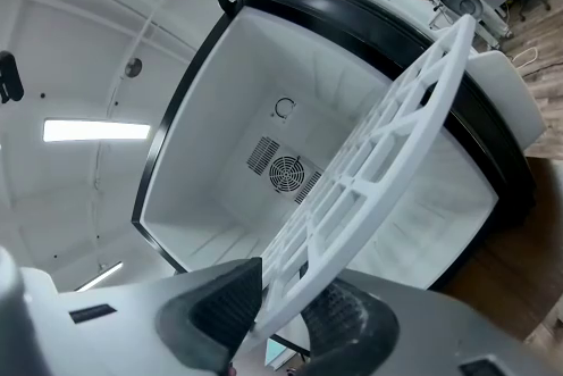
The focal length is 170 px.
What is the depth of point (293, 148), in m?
0.380
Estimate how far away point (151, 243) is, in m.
0.248
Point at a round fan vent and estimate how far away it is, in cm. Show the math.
Pixel: (288, 172)
Opposite edges: (287, 156), (287, 192)
Span in the image = 192 − 156 = 36 px
Physical span ≈ 8.3 cm
Depth = focal length × physical span / span in the image = 170 × 8.3 / 36 = 39.2 cm
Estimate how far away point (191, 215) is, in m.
0.336
